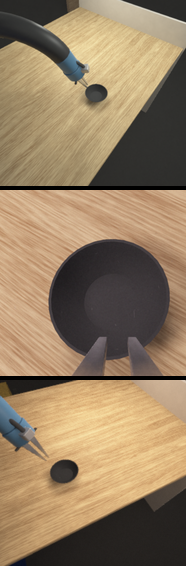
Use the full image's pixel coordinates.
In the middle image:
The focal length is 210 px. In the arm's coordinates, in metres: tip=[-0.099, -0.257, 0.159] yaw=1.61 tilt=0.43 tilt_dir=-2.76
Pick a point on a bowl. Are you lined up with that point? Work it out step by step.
Bowl: at (109, 297)
Spot straight below the gripper: (131, 343)
Error right in the picture ≈ -0.026 m
Error up in the picture ≈ 0.051 m
Picture right, in the arm's axes = (cos(yaw), sin(yaw)) = (cos(1.61), sin(1.61)) = (-0.039, 0.999)
Picture up, in the arm's axes = (-sin(yaw), cos(yaw)) = (-0.999, -0.039)
Move = error right × picture right + error up × picture up = -0.026 × (-0.039, 0.999) + 0.051 × (-0.999, -0.039) = (-0.050, -0.028) m
Goal = tip + move = (-0.099, -0.257) + (-0.050, -0.028) = (-0.149, -0.285) m
Distance to move = √((-0.050)² + (-0.028)²) = 0.057 m
Lined up (within 0.02 m)? 0.057 ≥ 0.02, so no
